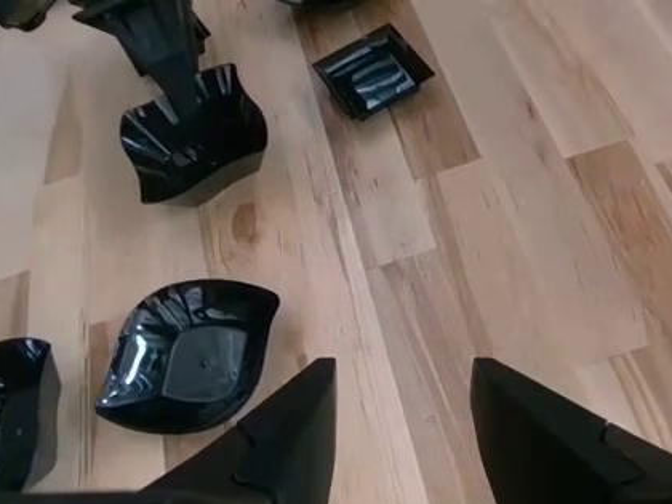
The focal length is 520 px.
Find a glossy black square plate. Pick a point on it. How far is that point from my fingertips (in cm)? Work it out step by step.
Where the fingertips would meet: pixel (413, 376), depth ~ 10.9 cm
Glossy black square plate: pixel (375, 72), depth ~ 34.4 cm
Forward = object depth - fingertip depth = 34.4 - 10.9 = 23.5 cm
Right of the fingertips ~ -0.3 cm
Down from the fingertips ~ -16.1 cm
Straight-line distance = sqrt(forward**2 + right**2 + down**2) = sqrt(23.5**2 + (-0.3)**2 + (-16.1)**2) = 28.5 cm
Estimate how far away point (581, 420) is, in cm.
7.5
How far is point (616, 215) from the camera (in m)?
0.285
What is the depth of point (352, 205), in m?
0.321
